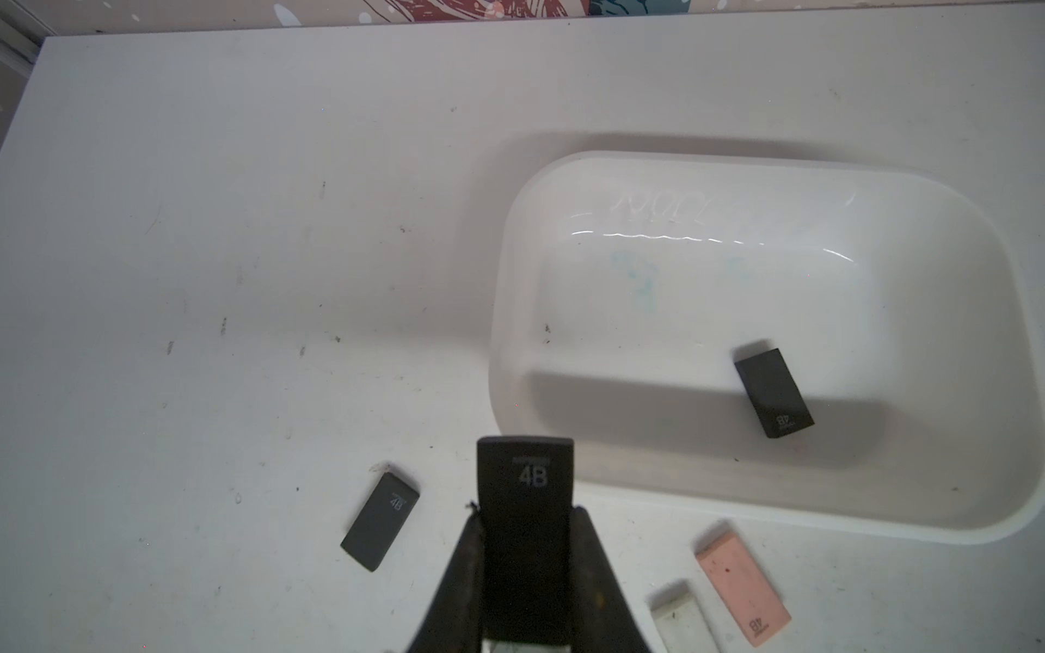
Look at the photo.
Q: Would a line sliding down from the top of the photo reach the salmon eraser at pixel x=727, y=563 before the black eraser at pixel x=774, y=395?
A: no
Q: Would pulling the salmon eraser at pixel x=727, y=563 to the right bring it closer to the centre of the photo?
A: no
